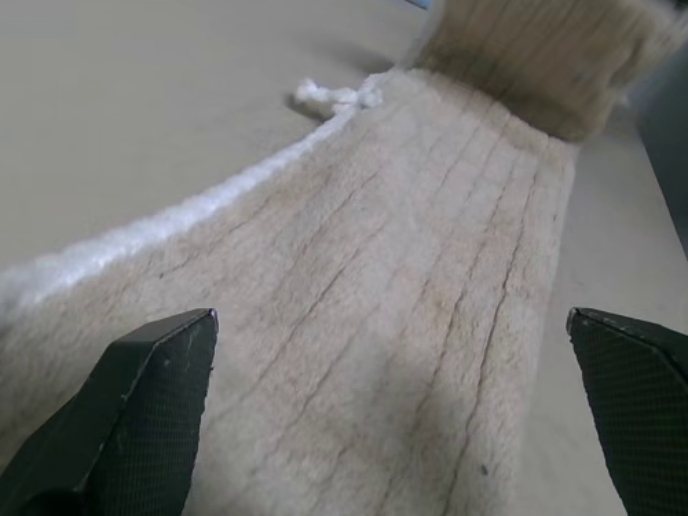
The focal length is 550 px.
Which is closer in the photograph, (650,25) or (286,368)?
(286,368)

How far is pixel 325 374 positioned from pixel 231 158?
10.0cm

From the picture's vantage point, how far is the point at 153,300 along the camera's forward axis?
4.81 inches

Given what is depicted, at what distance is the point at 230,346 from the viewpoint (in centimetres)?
11.8

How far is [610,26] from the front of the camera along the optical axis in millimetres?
261

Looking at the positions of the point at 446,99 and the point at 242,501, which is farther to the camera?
the point at 446,99

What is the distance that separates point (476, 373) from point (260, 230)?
72mm

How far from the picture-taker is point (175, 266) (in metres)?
0.134

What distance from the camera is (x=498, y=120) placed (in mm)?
294

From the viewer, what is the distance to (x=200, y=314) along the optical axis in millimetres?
91

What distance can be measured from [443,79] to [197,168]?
0.577ft

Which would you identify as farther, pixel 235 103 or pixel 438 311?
pixel 235 103

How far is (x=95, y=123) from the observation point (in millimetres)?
185

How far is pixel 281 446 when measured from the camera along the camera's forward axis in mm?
102

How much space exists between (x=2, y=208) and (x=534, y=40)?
9.77 inches

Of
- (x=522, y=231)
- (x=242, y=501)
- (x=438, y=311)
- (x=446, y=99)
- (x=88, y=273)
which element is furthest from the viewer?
(x=446, y=99)

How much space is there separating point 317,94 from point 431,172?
6.3 centimetres

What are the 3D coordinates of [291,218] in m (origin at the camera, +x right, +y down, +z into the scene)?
(-0.016, -0.012, 0.164)

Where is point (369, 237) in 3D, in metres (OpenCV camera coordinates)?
(0.008, -0.006, 0.167)

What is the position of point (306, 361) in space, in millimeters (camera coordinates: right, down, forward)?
(-8, 23, 121)

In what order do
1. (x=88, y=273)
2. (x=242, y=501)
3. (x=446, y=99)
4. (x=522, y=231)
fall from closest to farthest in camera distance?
(x=242, y=501)
(x=88, y=273)
(x=522, y=231)
(x=446, y=99)

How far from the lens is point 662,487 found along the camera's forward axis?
2.81 inches

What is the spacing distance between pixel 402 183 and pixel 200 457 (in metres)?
0.134
